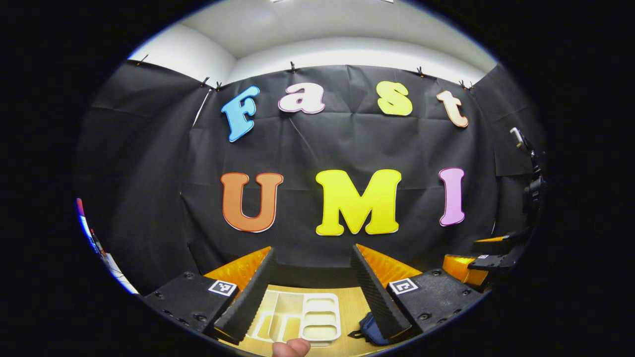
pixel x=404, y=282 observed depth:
6.2 centimetres
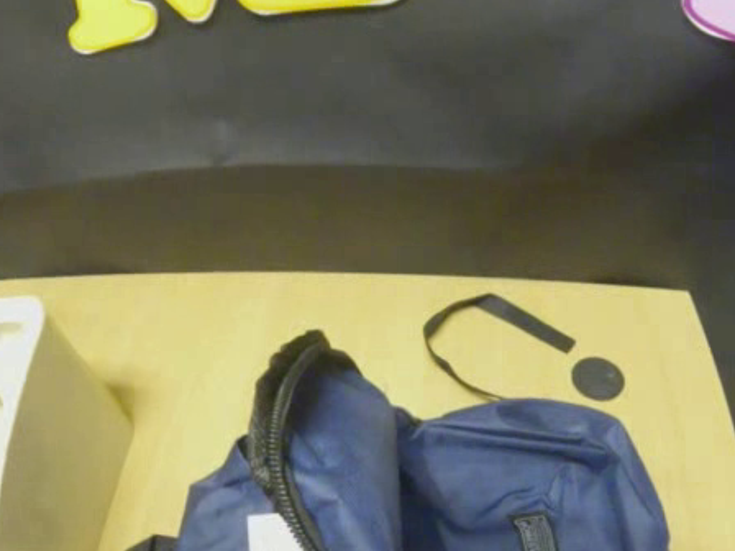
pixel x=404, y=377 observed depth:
50.6 centimetres
